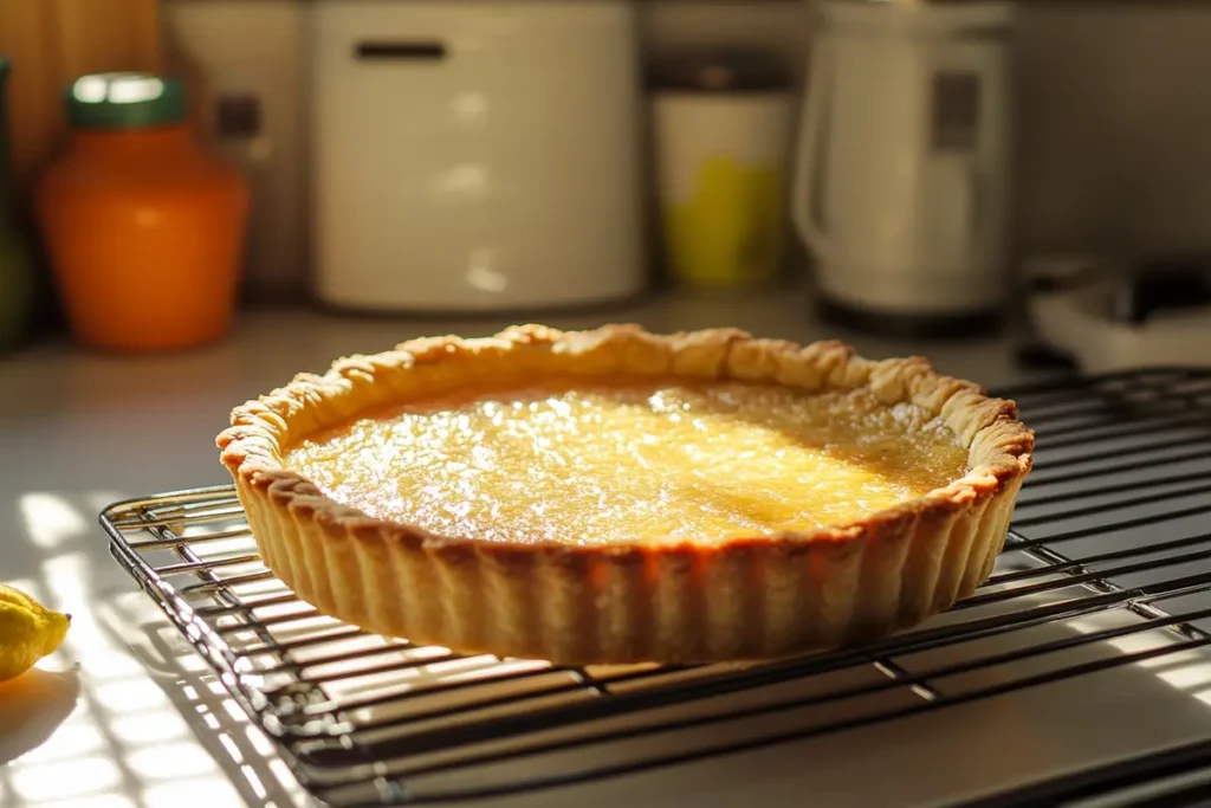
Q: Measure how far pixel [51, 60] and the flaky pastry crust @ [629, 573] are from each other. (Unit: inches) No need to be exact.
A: approx. 22 in
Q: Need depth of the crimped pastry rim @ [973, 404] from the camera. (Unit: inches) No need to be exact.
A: approx. 32 in
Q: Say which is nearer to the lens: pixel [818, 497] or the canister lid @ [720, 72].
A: pixel [818, 497]
